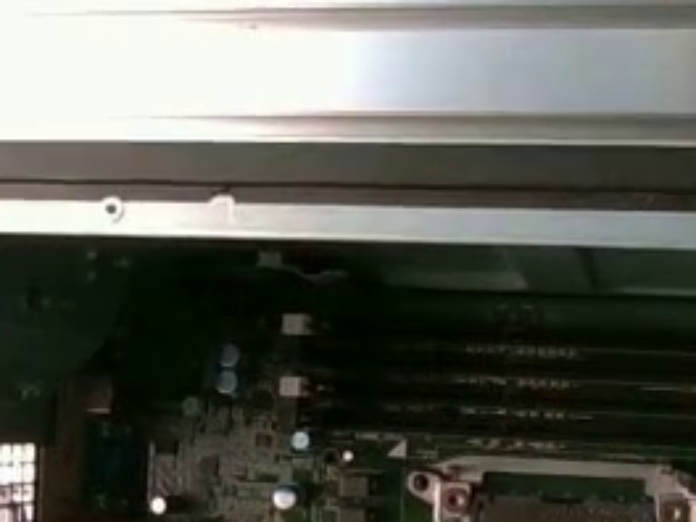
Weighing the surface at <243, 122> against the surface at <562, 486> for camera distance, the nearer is the surface at <562, 486>.
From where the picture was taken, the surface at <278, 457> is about 14.1 inches away.
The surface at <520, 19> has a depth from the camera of 14.5 inches.
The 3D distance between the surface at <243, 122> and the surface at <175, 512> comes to 5.5 inches.
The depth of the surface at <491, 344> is 13.4 inches.
